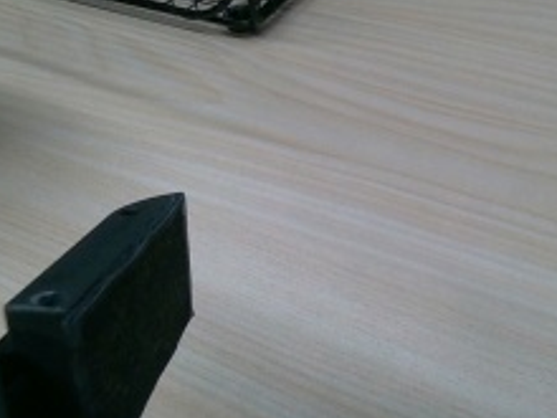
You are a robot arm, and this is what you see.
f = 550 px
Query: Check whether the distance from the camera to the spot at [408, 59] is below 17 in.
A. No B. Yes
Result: B
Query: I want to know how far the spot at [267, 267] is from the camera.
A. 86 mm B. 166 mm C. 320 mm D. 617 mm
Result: B
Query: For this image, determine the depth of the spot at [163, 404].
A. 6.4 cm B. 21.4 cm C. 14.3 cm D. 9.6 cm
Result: C
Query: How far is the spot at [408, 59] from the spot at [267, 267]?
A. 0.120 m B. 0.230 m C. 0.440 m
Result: A
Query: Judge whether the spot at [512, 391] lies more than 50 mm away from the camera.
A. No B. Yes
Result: B
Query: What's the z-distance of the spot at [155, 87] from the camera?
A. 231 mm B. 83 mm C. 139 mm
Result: A
